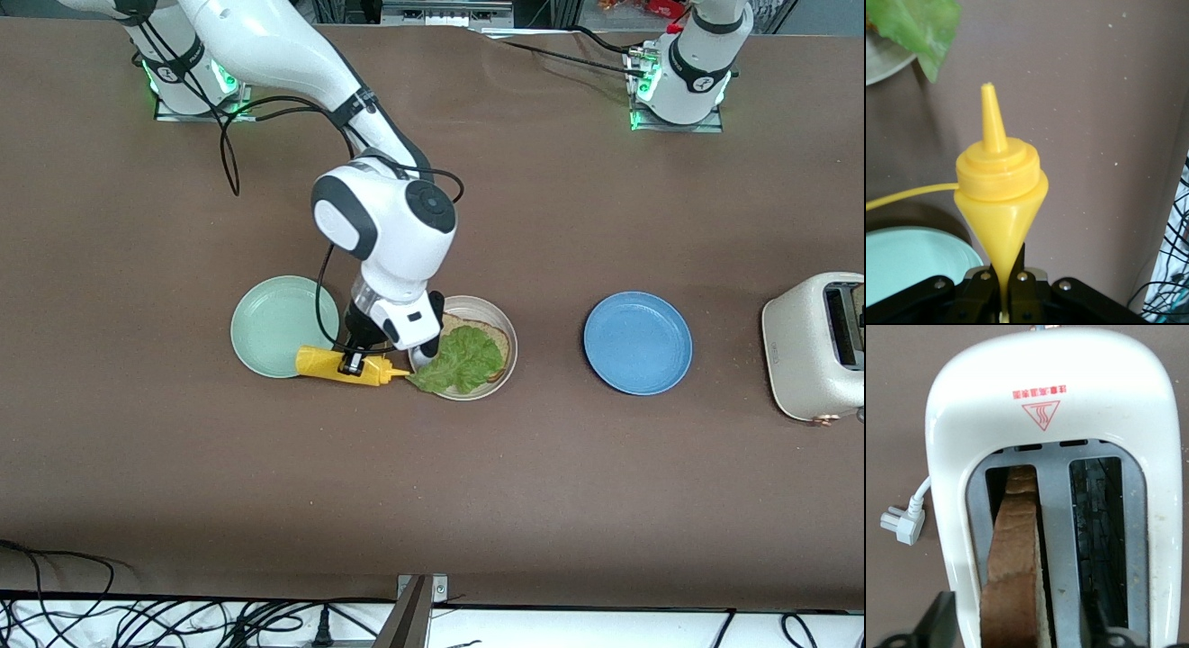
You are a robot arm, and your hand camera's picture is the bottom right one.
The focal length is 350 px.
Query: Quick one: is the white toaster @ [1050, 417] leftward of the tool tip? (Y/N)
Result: N
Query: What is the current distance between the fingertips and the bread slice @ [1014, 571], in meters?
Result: Around 0.043 meters
